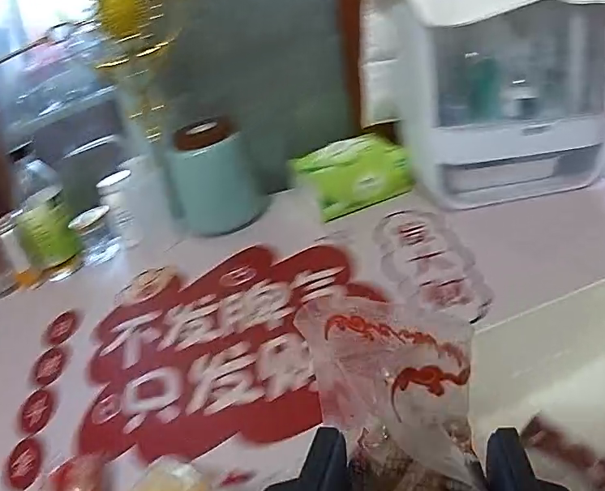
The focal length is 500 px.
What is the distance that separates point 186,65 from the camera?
67.3 cm

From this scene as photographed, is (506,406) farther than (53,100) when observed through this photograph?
No

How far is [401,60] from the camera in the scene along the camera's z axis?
0.571m

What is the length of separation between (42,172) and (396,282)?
516 mm

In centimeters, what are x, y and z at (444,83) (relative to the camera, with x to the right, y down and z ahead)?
(14.7, -18.2, 51.2)

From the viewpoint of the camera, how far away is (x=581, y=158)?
57.5 cm

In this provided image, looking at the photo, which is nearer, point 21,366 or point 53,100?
point 21,366

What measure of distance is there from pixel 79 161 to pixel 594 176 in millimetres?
727

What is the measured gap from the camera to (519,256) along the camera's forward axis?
0.501 metres

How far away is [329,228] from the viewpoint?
62.3 cm

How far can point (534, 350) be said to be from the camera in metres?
0.320

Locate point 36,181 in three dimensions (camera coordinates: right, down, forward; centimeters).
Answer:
(-38.2, -10.2, 63.6)

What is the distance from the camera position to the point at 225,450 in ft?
1.223

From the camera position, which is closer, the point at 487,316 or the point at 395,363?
the point at 395,363

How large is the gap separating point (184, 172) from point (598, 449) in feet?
1.805

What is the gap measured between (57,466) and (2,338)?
286 millimetres

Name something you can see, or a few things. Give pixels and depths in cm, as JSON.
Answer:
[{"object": "white bin", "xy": [583, 336], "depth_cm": 33.0}, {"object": "green tissue box", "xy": [352, 174], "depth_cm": 62.2}, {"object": "mint canister", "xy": [214, 182], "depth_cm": 63.2}, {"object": "red printed design", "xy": [218, 360], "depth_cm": 46.4}]

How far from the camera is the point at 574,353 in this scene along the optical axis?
0.335m
